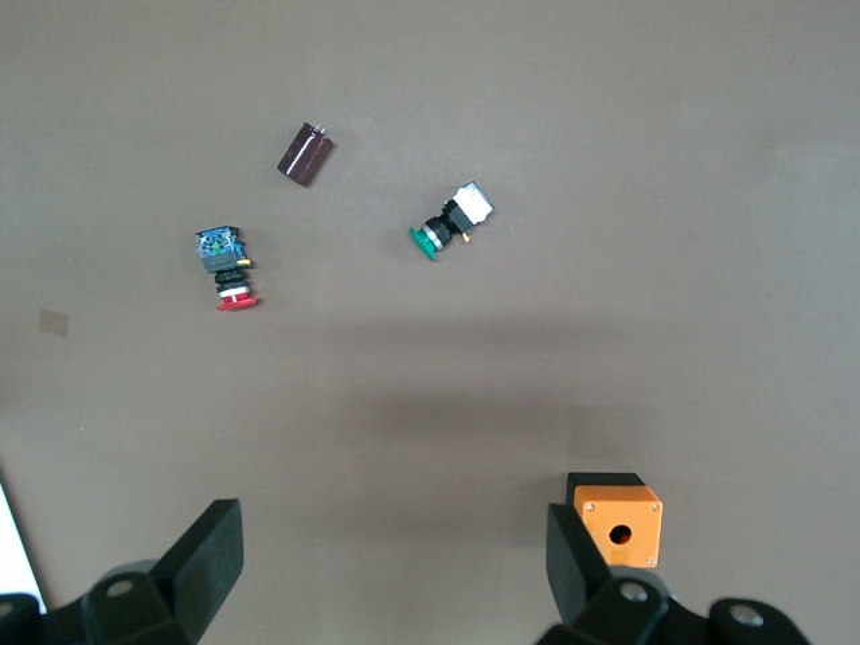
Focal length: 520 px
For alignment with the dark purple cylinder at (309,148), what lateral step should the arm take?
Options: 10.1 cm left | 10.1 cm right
10.1 cm left
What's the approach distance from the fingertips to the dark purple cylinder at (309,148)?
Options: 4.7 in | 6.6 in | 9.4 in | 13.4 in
13.4 in
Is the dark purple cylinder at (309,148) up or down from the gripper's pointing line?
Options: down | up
up
